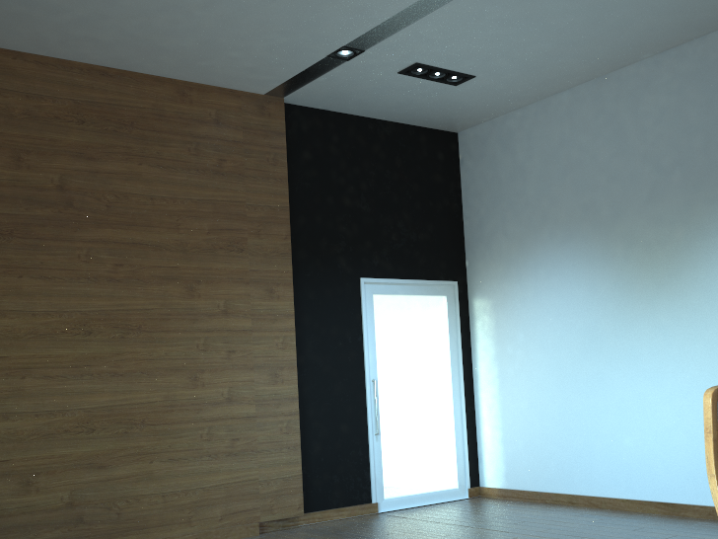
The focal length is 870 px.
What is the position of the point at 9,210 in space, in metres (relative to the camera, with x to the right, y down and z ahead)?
(-2.48, -0.41, 6.29)

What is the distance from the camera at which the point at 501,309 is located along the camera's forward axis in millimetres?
8480

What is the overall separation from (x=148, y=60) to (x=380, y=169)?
2.52m

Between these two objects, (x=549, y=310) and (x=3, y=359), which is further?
(x=549, y=310)

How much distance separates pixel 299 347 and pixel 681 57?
3.93 meters

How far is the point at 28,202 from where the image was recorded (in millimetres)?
6372

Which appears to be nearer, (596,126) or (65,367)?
(65,367)

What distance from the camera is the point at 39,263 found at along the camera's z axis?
250 inches

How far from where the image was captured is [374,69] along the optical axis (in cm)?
720

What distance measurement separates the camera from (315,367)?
7691 millimetres

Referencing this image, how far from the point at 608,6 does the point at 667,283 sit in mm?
2220

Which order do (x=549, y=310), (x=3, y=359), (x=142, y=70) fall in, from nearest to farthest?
(x=3, y=359)
(x=142, y=70)
(x=549, y=310)

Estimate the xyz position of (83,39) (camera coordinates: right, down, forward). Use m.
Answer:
(-1.95, -1.62, 6.36)

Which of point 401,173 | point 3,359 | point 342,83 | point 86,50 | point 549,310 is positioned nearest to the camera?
point 3,359

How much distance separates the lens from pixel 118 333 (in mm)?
6615

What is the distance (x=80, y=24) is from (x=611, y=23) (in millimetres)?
3773

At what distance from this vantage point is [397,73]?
23.9 feet

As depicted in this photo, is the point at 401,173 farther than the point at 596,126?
Yes

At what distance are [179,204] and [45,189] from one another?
41.0 inches

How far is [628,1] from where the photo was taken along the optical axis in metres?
6.14

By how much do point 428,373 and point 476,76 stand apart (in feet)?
9.32

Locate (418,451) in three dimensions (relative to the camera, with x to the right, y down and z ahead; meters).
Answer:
(0.57, 1.74, 8.26)

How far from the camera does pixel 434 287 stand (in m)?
8.63
